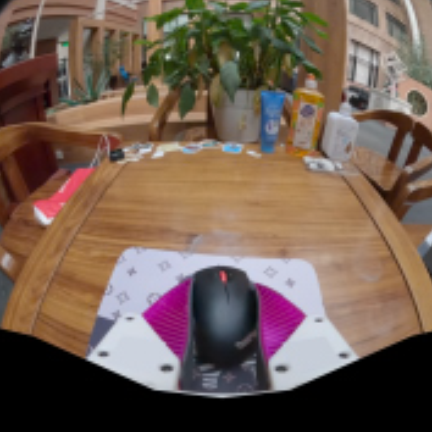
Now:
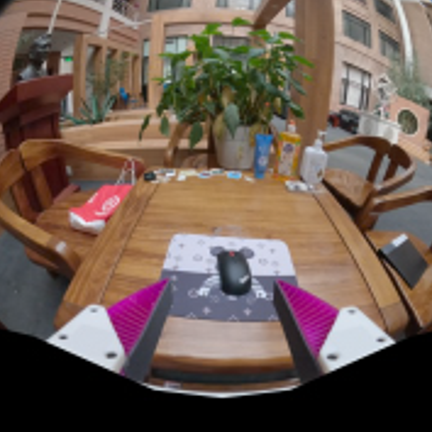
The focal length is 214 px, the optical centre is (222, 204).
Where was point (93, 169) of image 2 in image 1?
[83, 150]
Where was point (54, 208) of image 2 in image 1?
[29, 200]
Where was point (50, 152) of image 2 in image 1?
[23, 138]
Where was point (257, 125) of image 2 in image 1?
[263, 89]
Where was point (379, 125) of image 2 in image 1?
[390, 103]
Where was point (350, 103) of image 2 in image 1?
[358, 81]
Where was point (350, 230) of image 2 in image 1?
[397, 235]
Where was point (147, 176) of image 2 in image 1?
[114, 155]
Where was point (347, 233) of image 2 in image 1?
[395, 238]
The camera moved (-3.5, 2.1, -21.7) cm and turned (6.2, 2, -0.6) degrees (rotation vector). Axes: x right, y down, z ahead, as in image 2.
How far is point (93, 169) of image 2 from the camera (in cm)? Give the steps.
Same point in image 1: (83, 150)
Lens distortion: too large to triangulate
Estimated depth ≈ 195.7 cm
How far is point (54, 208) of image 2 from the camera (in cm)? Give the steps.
Same point in image 1: (29, 200)
Lens distortion: too large to triangulate
Estimated depth ≈ 81.1 cm
